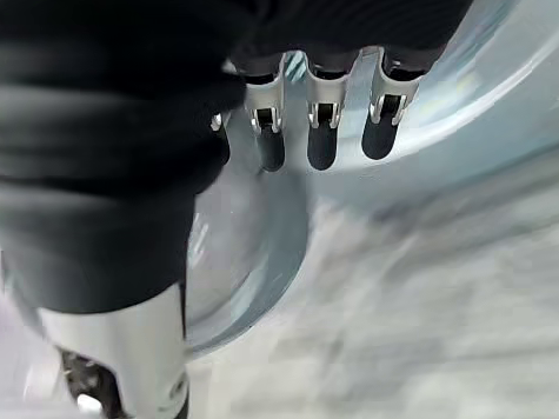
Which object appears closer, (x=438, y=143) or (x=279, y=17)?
(x=279, y=17)

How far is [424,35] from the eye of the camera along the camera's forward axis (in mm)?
76

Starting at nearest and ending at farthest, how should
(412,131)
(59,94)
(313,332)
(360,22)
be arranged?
(59,94) < (360,22) < (412,131) < (313,332)

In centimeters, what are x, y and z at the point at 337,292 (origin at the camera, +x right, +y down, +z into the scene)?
(13.8, 19.9, 87.0)

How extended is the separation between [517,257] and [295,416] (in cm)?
60.5

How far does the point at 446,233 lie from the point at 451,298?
12.5 centimetres

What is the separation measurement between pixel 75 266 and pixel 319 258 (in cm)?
89.6

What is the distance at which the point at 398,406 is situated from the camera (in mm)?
672

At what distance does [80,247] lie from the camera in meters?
0.06

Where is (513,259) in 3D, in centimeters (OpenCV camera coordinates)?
(38.9, 8.3, 60.4)

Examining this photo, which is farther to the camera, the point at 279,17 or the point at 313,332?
the point at 313,332

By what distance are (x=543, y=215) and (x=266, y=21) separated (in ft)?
2.22

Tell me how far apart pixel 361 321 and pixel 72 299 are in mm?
789

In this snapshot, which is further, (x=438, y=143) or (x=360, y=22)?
(x=438, y=143)

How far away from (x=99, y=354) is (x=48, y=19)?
0.215ft

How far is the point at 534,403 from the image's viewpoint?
52.1 centimetres

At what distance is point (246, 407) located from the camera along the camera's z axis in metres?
0.98

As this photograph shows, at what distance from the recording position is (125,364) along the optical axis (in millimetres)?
84

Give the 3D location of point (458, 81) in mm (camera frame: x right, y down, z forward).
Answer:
(215, -152, 462)

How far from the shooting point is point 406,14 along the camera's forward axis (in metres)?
0.07

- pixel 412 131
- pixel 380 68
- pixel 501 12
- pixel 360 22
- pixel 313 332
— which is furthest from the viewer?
pixel 313 332

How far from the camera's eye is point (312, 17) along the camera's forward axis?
6.9 cm

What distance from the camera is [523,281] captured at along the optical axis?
22.92 inches
